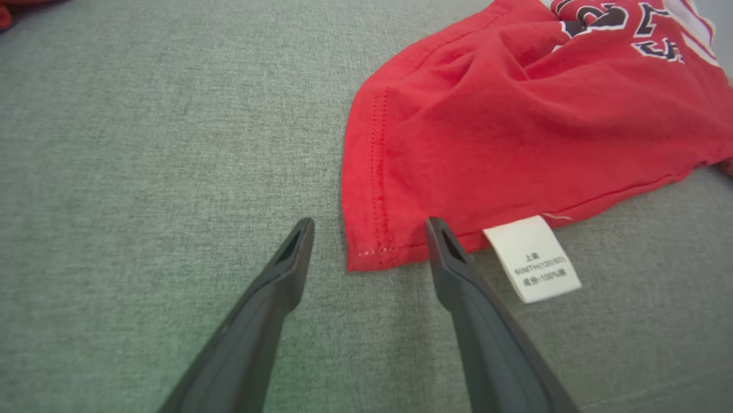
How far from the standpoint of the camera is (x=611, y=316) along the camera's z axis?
105 millimetres

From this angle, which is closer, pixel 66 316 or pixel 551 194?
pixel 66 316

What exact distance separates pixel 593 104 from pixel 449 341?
0.13 meters

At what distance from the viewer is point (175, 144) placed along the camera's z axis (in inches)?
4.33

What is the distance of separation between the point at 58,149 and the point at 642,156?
26.6cm

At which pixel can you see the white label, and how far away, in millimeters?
[532,258], 100 millimeters

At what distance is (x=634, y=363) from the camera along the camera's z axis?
3.93 inches

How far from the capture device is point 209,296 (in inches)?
3.46

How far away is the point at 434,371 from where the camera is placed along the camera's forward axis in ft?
0.29

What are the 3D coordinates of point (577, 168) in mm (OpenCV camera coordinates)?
(100, -14, 129)

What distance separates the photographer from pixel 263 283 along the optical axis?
0.07 m

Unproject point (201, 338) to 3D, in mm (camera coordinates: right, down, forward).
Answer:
(-49, 42, 83)

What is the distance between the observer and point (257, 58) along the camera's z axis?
0.14 m

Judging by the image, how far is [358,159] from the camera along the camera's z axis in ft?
0.38

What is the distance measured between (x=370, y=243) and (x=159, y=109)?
10.6 centimetres

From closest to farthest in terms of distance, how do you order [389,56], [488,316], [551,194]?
[488,316]
[551,194]
[389,56]

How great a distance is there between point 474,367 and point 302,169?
3.44 inches

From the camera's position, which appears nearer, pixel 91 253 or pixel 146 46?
pixel 91 253
